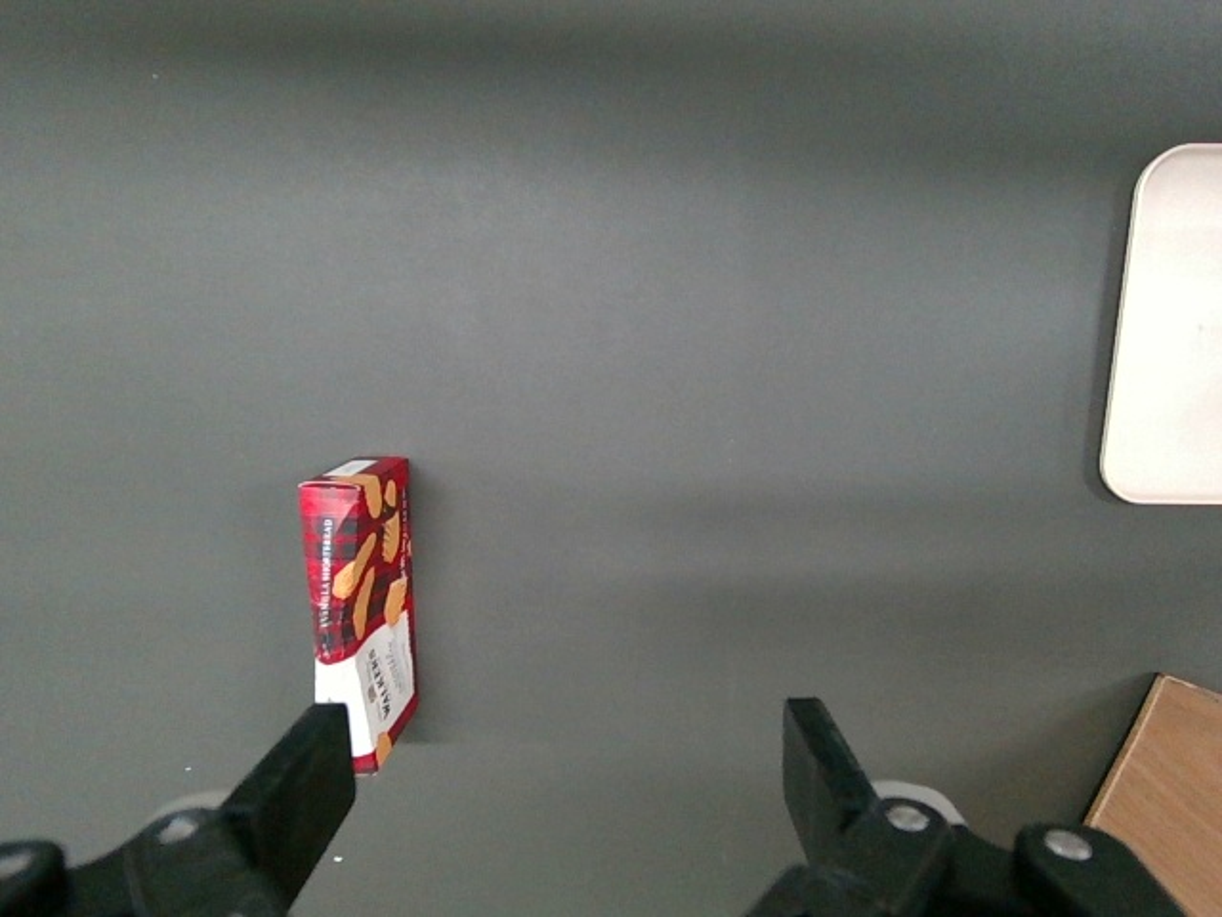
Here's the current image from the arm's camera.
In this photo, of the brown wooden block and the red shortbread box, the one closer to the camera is the red shortbread box.
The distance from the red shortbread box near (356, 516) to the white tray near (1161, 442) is 58 centimeters.
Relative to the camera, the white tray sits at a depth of 56 centimeters.
